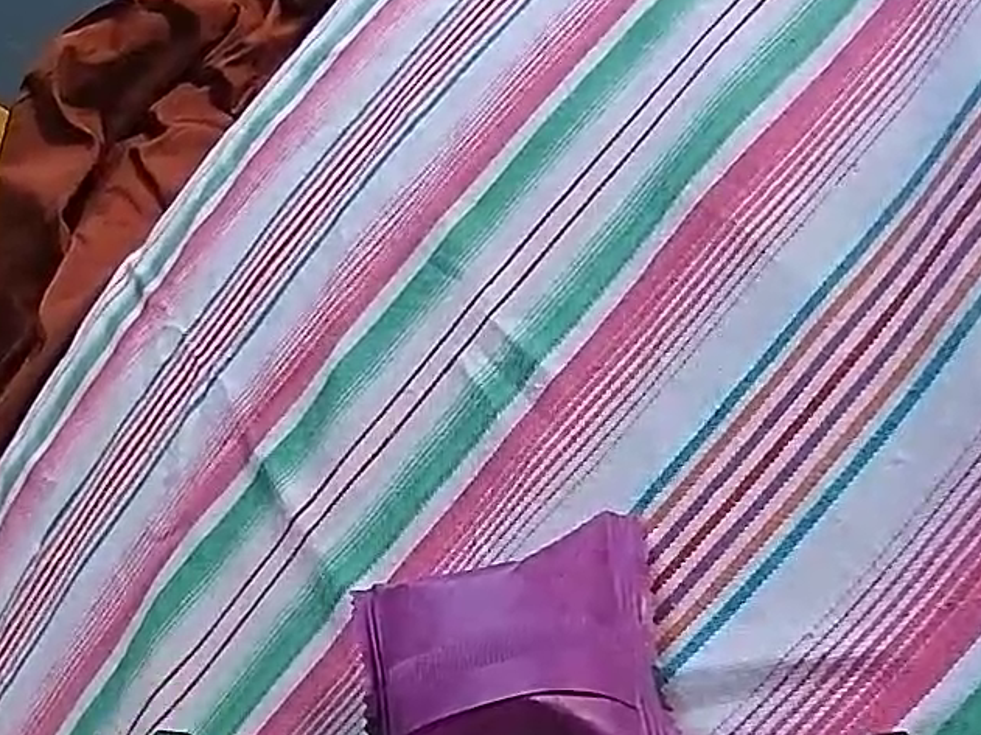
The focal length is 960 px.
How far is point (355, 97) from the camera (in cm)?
31.0
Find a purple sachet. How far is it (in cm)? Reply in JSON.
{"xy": [512, 676], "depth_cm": 16.5}
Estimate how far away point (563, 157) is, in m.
0.245
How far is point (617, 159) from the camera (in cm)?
23.4
